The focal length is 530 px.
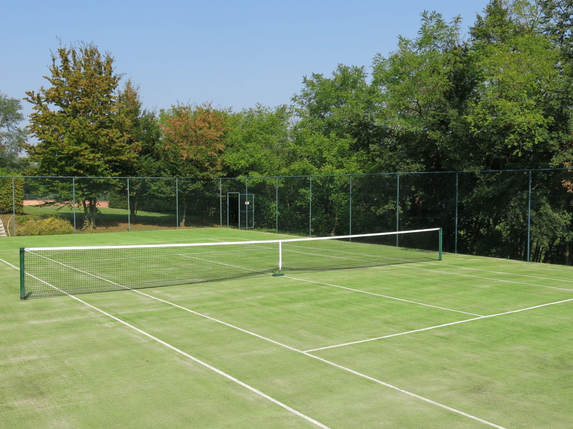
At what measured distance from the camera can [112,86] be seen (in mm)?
34778

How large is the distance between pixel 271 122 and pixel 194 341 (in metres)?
31.3

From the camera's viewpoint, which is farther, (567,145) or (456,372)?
(567,145)

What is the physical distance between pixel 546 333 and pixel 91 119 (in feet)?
100

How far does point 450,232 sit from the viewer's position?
72.2 feet

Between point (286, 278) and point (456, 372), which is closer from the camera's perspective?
point (456, 372)

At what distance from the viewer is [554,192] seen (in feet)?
60.7

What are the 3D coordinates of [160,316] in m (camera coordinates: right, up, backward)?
(-2.41, -1.95, -10.08)

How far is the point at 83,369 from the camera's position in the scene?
711 centimetres

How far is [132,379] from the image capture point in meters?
6.74

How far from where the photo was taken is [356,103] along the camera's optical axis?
108ft

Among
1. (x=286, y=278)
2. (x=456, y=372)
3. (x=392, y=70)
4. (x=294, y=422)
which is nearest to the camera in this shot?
(x=294, y=422)

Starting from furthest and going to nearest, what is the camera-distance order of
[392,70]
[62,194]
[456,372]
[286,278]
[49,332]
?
1. [62,194]
2. [392,70]
3. [286,278]
4. [49,332]
5. [456,372]

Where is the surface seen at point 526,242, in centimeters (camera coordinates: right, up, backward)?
(870, -101, -1944)

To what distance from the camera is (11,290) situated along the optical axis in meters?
12.6

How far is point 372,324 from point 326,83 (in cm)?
2860

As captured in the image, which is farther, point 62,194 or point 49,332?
point 62,194

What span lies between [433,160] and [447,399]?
766 inches

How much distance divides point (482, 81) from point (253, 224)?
50.1 ft

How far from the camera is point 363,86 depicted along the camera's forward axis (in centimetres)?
3503

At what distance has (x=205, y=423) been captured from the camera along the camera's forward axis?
18.0 ft

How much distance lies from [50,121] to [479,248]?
26.0m

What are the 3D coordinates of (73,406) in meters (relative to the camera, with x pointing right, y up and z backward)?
(-2.39, -2.16, -5.88)
